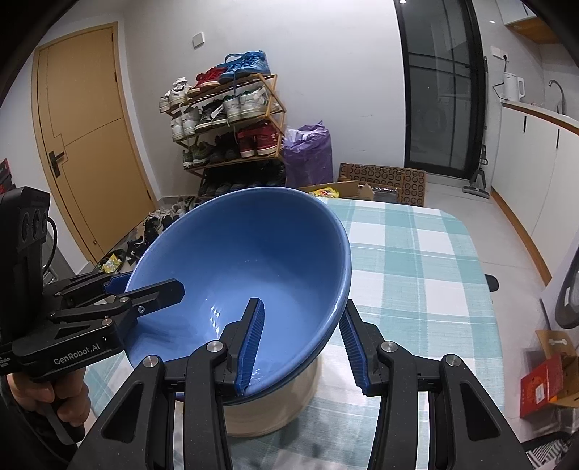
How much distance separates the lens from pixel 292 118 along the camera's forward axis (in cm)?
108.2

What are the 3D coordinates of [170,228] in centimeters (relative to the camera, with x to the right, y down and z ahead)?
(-11.7, -2.0, 17.7)

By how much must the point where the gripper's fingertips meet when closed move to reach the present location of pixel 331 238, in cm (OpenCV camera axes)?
(1.9, -4.4, 1.2)

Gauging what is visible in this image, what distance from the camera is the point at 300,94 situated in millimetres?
979

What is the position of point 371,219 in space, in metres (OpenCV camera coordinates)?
(0.163, -0.070, 0.487)

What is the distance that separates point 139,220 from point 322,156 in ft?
5.900

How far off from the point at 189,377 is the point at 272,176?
123.5cm

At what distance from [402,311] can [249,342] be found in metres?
0.276

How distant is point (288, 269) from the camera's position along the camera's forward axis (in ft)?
0.624

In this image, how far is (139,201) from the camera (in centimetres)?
166.4

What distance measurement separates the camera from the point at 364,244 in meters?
0.424

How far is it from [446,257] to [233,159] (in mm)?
1099

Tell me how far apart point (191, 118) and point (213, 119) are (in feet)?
0.581

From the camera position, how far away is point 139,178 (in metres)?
1.600

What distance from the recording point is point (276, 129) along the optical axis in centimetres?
100.5

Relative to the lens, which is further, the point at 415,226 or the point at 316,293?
the point at 415,226

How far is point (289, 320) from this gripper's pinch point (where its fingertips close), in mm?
43

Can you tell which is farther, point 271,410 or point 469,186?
point 469,186

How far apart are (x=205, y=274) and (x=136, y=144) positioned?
2.157m

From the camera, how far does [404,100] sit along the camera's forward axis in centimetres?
84.0

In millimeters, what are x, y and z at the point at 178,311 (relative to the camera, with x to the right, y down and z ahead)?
(-106, 54, 169)

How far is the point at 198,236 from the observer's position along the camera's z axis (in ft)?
0.634

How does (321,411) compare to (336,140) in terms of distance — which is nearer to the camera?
(321,411)

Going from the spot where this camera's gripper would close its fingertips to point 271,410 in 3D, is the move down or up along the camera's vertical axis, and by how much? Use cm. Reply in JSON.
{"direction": "down", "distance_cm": 12.9}

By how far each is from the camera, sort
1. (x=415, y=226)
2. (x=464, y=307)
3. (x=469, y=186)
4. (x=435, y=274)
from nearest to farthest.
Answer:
(x=464, y=307) → (x=435, y=274) → (x=415, y=226) → (x=469, y=186)

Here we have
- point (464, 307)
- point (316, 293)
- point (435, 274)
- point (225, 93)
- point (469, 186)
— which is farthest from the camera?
point (469, 186)

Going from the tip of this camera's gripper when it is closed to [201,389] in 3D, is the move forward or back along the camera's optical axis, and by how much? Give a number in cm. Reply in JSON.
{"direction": "back", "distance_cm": 7.5}
